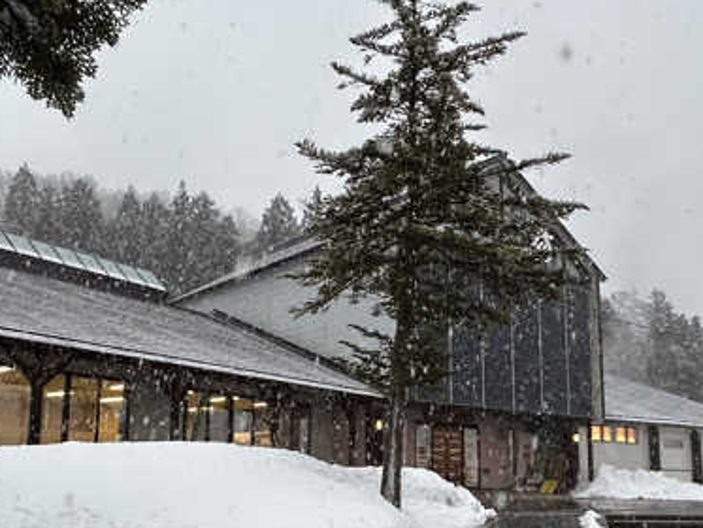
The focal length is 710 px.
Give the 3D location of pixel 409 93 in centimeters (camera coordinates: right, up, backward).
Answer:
(122, 349, -1564)

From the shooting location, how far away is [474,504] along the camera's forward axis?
17464mm

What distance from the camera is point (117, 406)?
1680 cm

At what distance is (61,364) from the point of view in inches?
528

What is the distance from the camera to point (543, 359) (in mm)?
26422

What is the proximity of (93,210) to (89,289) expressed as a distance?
33.5m

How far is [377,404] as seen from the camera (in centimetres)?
2335

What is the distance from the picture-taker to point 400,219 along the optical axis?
48.4 feet

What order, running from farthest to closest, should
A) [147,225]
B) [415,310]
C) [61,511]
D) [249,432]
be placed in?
[147,225] → [249,432] → [415,310] → [61,511]

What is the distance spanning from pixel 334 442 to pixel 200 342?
629 cm

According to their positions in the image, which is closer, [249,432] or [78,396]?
[78,396]

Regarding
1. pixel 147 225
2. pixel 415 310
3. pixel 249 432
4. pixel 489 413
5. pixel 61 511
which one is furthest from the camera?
pixel 147 225

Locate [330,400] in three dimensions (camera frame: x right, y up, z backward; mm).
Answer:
(-668, -4471, -22395)

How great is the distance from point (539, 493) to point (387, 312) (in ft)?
51.1

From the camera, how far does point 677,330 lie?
2397 inches

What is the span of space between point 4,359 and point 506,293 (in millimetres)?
10628

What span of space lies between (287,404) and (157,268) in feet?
101

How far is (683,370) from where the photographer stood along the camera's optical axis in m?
56.7

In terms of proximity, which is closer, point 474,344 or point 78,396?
point 78,396

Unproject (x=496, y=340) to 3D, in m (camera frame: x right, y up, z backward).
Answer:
(5.14, -2.81, -25.07)

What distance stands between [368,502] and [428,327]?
4.48 m

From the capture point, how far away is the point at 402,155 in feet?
47.2

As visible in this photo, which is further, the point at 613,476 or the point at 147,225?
the point at 147,225
